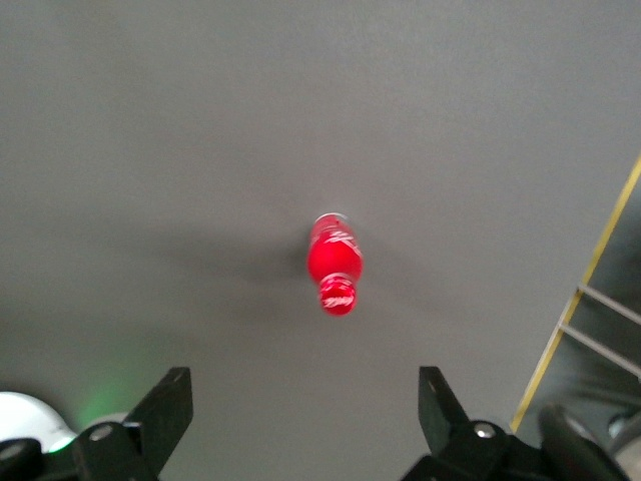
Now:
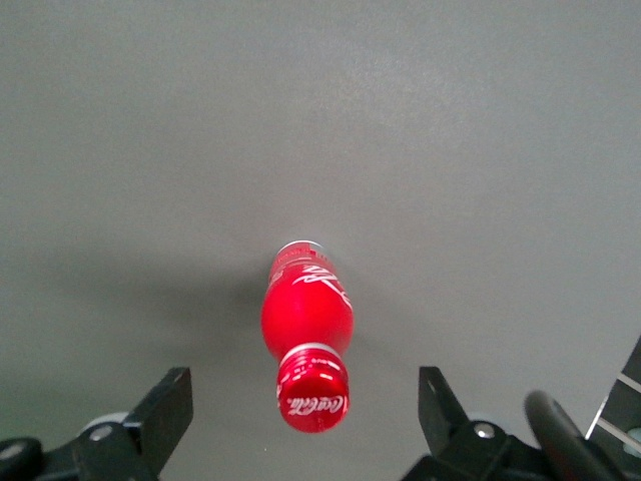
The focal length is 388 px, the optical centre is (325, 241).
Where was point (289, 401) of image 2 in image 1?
[323, 302]
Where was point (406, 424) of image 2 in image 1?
[414, 343]
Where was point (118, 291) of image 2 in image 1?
[208, 254]
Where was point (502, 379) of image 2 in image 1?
[485, 309]
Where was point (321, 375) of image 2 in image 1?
[341, 287]
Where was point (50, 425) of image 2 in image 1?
[170, 345]
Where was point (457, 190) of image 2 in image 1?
[442, 171]
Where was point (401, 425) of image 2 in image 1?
[410, 344]
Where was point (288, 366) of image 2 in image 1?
[323, 285]
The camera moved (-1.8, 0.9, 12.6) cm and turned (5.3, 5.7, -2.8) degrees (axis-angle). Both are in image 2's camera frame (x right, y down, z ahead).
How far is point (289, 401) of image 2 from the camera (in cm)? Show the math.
Match in image 1: (323, 302)
Lens distortion: small
With the camera's turn undone = (323, 302) rotated by (-5.3, -5.7, 2.8) degrees = (280, 339)
Parallax in y = 339 - 401 = -62 px
Pixels from centre = 339 - 241 = 98 px
Depth = (focal length * move down - pixels from centre * move ahead) / parallax = (388 * 0.9 - 98 * 12.6) / (-62) = (349.2 - 1234.8) / (-62) = -885.6 / (-62) = 14.3 cm
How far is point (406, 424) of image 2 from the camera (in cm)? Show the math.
Match in image 1: (414, 343)
Lens distortion: small
With the camera's turn undone = (414, 343) rotated by (-5.3, -5.7, 2.8) degrees = (370, 384)
Parallax in y = 384 - 424 = -40 px
Pixels from centre = 384 - 241 = 143 px
Depth = (focal length * move down - pixels from centre * move ahead) / parallax = (388 * 0.9 - 143 * 12.6) / (-40) = (349.2 - 1801.8) / (-40) = -1452.6 / (-40) = 36.3 cm
